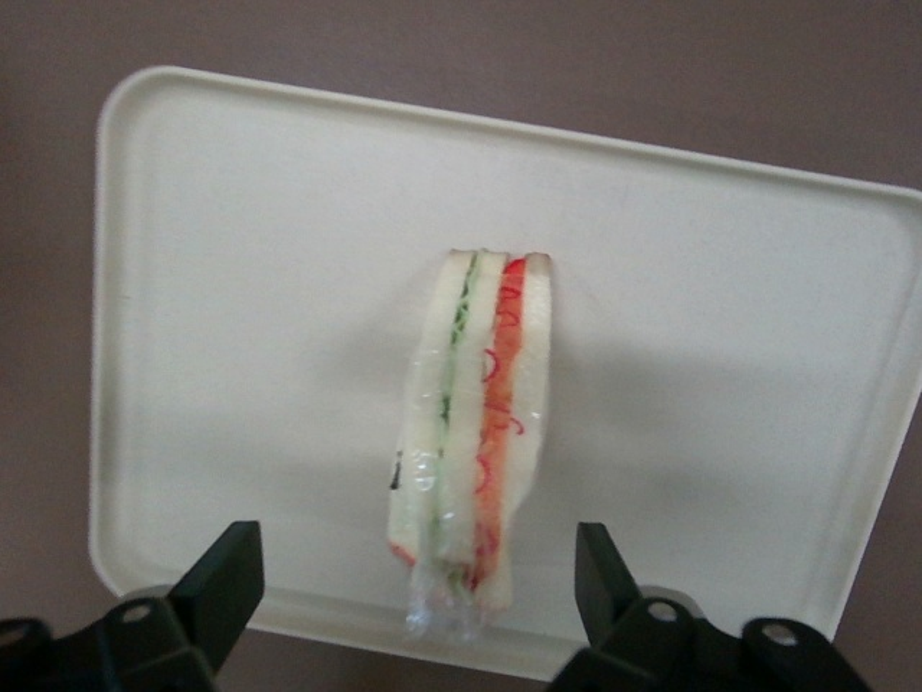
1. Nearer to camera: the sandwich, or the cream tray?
sandwich
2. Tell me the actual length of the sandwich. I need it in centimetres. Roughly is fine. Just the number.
15
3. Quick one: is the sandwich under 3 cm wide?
No.
